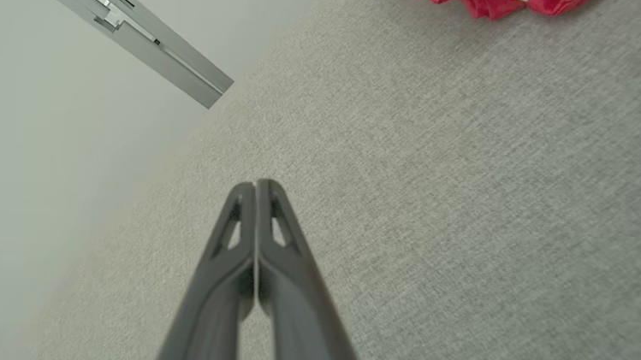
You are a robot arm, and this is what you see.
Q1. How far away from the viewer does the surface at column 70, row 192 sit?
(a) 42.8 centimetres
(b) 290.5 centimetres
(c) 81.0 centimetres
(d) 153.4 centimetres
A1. (c) 81.0 centimetres

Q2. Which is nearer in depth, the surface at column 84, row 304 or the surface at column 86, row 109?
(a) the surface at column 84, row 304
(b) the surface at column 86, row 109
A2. (a) the surface at column 84, row 304

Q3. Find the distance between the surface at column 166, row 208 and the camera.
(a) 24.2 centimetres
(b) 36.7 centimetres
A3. (b) 36.7 centimetres

